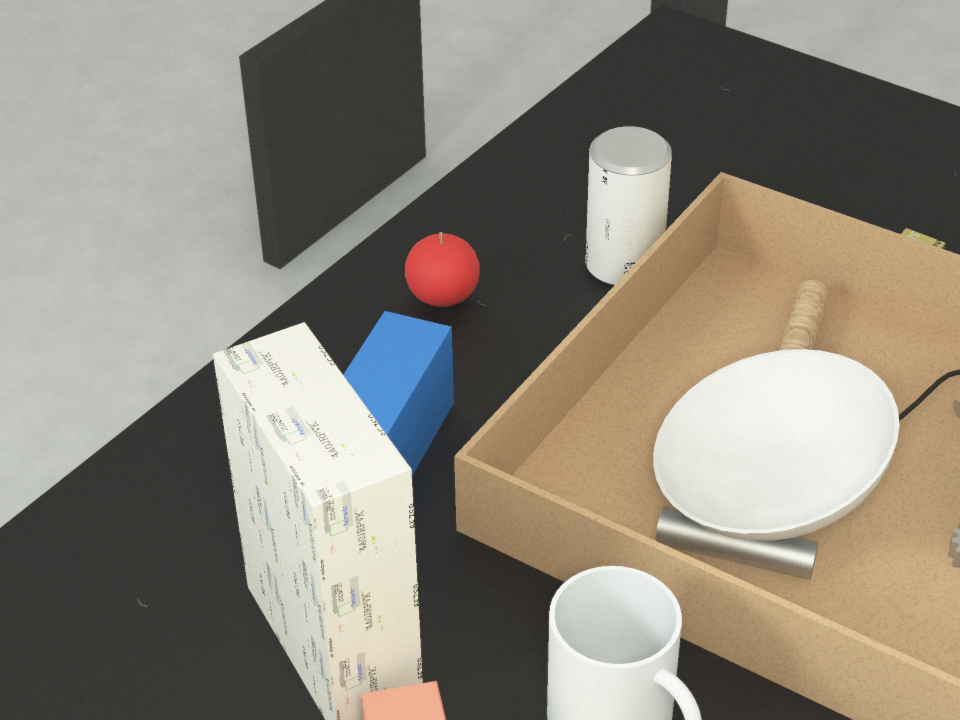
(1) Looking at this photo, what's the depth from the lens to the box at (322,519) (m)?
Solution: 0.98 m.
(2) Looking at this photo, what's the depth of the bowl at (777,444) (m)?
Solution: 1.25 m.
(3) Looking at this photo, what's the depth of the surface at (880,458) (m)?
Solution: 1.19 m.
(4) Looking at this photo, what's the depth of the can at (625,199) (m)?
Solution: 1.39 m.
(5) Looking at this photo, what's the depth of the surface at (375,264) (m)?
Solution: 1.49 m.
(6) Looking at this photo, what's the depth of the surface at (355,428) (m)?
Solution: 1.02 m.
